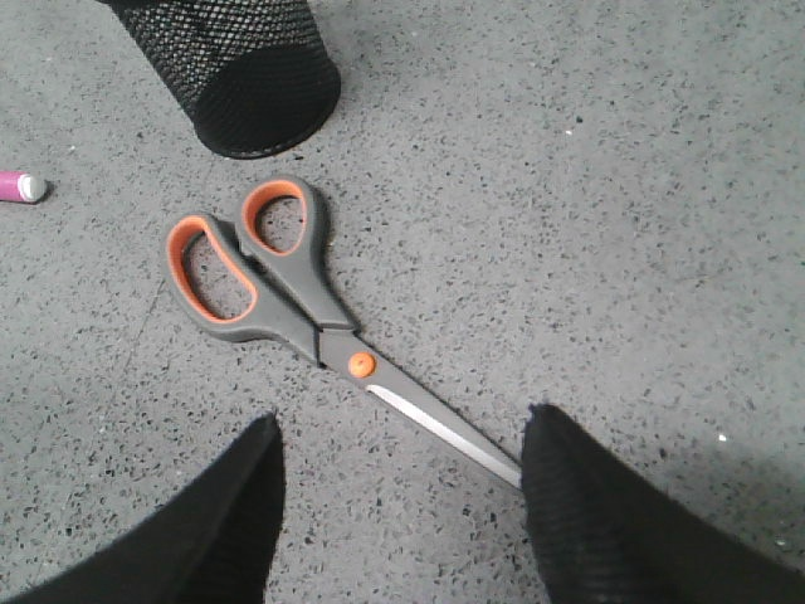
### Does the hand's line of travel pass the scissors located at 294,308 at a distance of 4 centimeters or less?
no

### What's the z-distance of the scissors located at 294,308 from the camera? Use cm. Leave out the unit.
25.6

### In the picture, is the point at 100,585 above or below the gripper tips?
below

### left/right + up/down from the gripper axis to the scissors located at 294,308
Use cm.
4.5 left; 2.7 down

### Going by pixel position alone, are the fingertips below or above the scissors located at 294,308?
below

